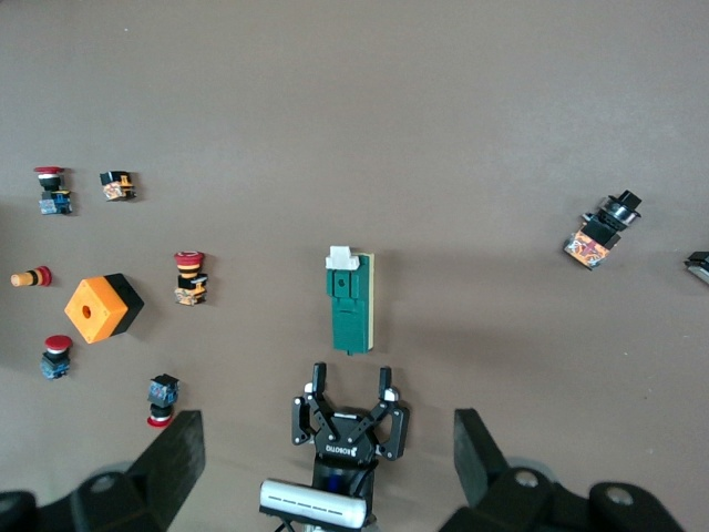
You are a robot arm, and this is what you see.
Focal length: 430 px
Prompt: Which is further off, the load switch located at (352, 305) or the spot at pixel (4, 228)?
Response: spot at pixel (4, 228)

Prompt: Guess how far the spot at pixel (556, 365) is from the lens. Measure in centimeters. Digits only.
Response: 46.2

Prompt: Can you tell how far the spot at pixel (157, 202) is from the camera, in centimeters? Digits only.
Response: 64.8

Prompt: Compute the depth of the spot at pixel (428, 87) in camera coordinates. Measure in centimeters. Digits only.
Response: 47.1

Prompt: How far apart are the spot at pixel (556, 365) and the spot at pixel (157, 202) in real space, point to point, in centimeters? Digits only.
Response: 58.8

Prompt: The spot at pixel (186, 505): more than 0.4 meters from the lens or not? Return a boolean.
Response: true

